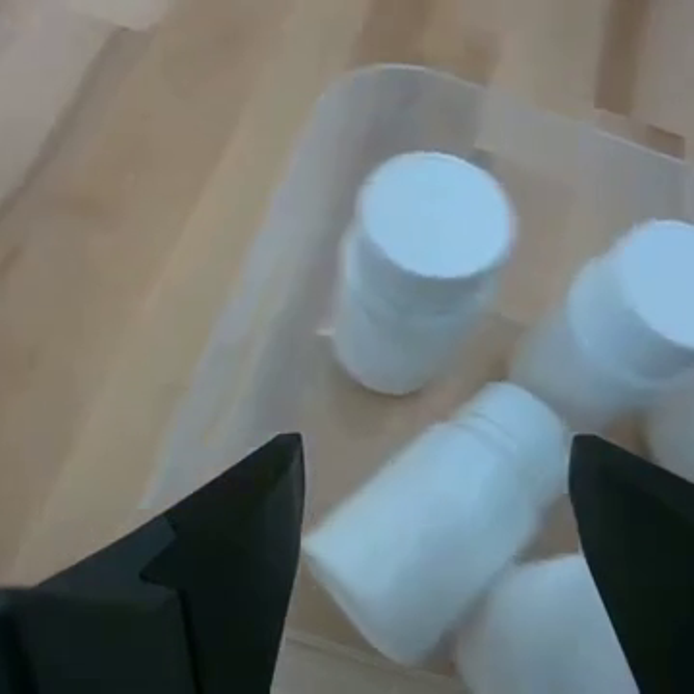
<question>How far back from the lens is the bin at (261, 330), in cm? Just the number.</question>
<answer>20.9</answer>
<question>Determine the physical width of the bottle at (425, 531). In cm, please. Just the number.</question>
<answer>3.9</answer>
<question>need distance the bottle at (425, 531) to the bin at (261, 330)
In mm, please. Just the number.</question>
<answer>93</answer>
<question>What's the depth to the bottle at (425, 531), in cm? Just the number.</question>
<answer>14.9</answer>
